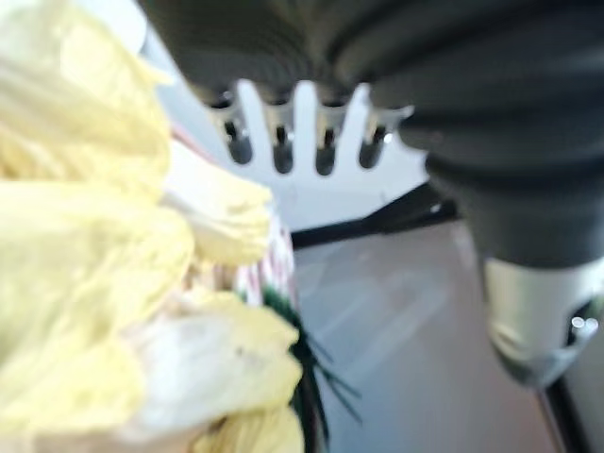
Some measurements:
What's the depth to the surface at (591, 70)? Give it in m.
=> About 0.047 metres.
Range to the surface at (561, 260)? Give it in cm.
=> About 7.5 centimetres.
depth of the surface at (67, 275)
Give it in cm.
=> About 9.8 centimetres.
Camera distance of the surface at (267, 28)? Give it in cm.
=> About 7.3 centimetres.
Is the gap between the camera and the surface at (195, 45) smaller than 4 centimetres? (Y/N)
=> N.
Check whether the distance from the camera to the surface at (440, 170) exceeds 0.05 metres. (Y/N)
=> Y.
